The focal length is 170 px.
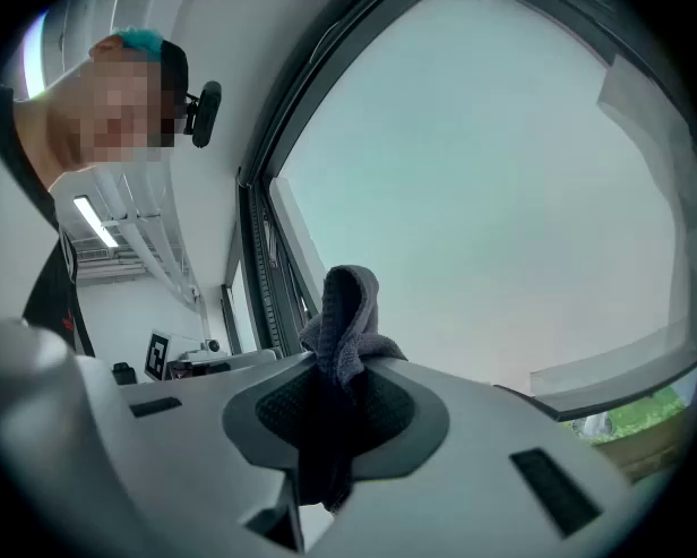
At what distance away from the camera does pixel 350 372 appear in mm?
85

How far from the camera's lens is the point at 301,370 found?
81 mm

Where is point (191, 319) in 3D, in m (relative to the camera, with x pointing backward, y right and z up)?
(-2.683, -3.158, -0.867)

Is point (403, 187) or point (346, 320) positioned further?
point (403, 187)

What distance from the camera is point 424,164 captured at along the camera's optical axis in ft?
0.741

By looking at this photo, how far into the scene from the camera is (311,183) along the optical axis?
410mm

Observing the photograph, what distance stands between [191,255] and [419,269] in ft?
4.507

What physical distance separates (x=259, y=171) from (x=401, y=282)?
51.4 centimetres

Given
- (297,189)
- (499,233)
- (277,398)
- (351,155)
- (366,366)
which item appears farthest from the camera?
(297,189)

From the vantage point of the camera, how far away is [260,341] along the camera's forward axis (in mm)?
409

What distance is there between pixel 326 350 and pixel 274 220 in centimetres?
51.0

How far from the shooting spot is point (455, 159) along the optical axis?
0.193m

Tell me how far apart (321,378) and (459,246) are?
253mm

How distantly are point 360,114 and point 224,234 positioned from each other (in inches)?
39.15

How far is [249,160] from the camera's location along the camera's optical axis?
1.273 feet

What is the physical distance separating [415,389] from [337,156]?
41.9cm

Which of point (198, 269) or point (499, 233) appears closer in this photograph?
point (499, 233)

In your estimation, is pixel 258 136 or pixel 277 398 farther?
pixel 258 136

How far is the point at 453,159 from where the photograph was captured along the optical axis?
0.195 metres

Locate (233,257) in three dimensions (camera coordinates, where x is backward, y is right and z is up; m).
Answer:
(-1.167, -0.890, 0.160)

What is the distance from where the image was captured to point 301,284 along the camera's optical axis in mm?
485

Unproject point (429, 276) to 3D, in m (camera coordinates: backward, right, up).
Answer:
(-0.277, 0.138, 0.003)

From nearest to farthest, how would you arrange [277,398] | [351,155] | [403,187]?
[277,398] → [403,187] → [351,155]
